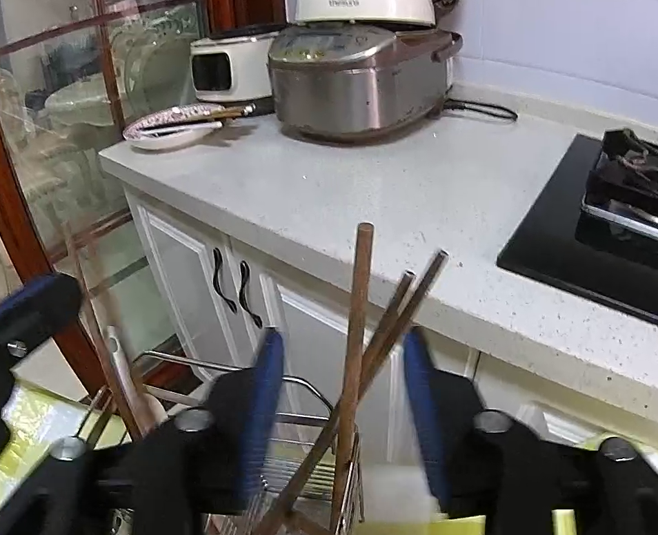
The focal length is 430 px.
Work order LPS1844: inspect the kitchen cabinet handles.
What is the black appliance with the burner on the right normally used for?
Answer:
Cooking food
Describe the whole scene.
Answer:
This is a kitchen with a pale speckled counter above white cabinets, holding appliances and a black cooktop. A glass-fronted wooden cabinet stands on the left. In the foreground, dark gripper fingers with blue pads are near brown sticks standing in a metal wire rack.
How far does the camera sit from the counter near (x=411, y=210)?
Answer:
About 18.6 inches.
How far back from the lens is the plate near (x=170, y=127)?
Answer:
Approximately 27.9 inches.
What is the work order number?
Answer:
LPS1844
What's the distance to the spot at pixel (x=233, y=5) from the camera position?
Answer:
The camera is 38.0 inches from the spot at pixel (x=233, y=5).
What is the depth value of the spot at pixel (x=153, y=176)?
Answer:
Somewhere near 24.5 inches.
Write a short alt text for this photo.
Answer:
Dark gripper fingers reach toward thin wooden sticks in a wire rack beside a kitchen counter.
